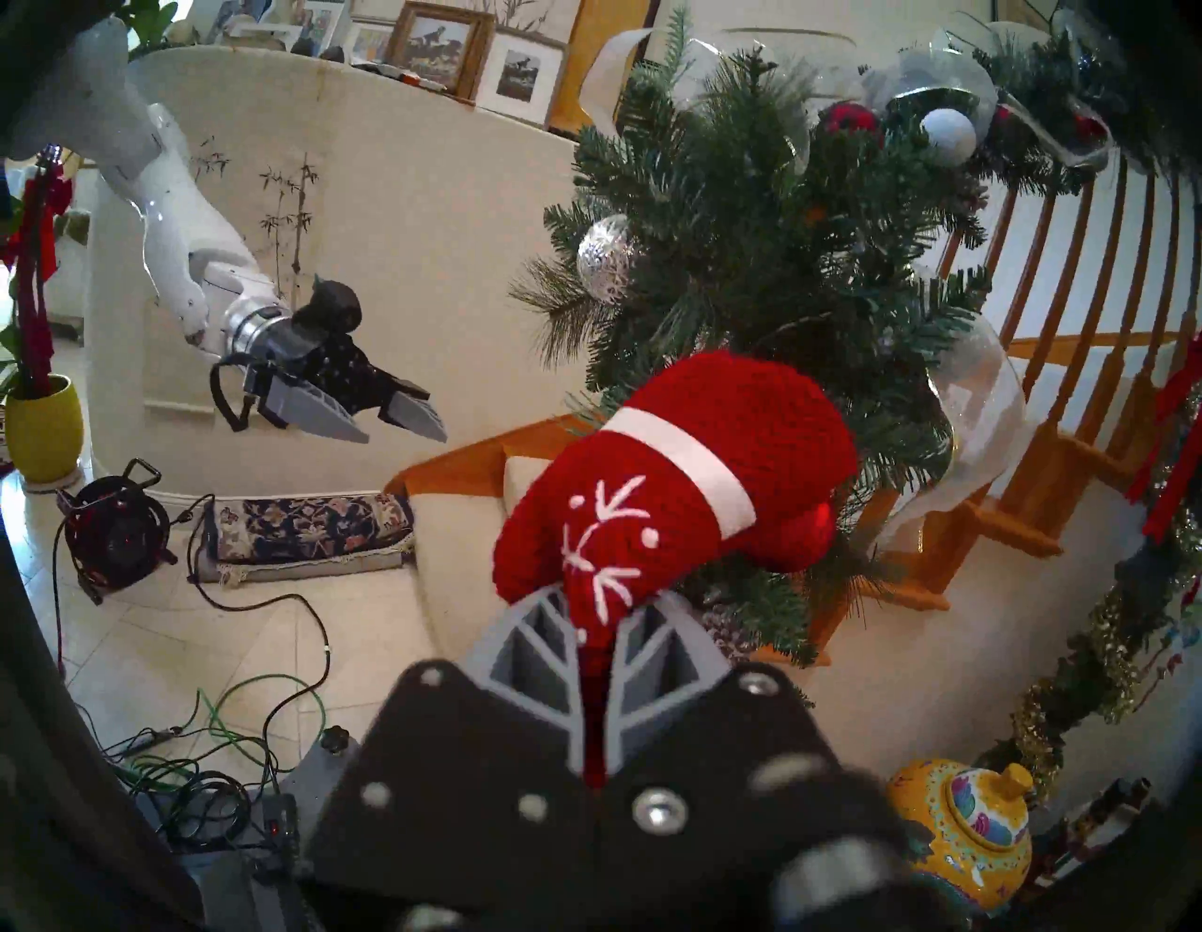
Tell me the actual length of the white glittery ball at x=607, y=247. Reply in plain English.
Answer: The estimated length of the white glittery ball at x=607, y=247 is 6.9 centimetres.
